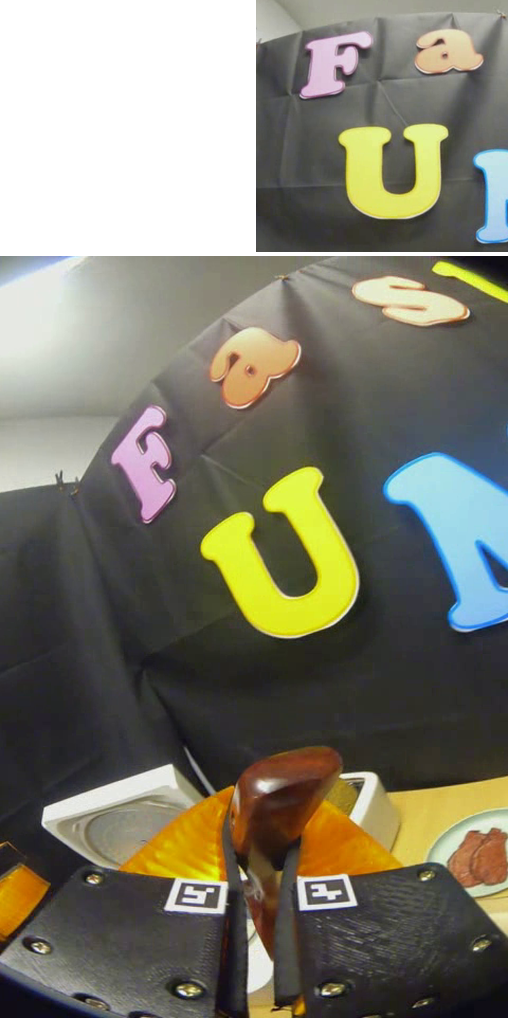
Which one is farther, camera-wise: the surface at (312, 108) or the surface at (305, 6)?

the surface at (305, 6)

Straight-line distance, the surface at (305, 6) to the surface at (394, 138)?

232.4cm

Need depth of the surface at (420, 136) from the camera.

80.8cm

